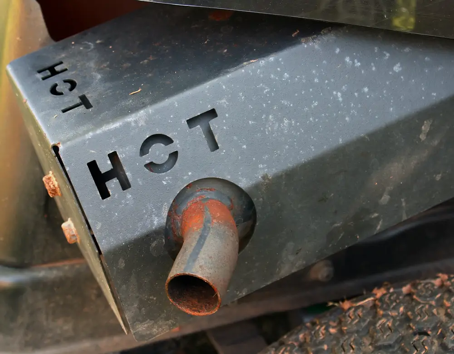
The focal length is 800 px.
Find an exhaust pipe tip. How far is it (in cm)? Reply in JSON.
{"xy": [193, 294], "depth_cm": 41.3}
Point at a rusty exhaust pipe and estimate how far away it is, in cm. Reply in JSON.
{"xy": [204, 257], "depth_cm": 39.1}
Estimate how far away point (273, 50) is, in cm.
45.4
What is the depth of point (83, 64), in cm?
48.3
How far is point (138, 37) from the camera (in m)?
0.493
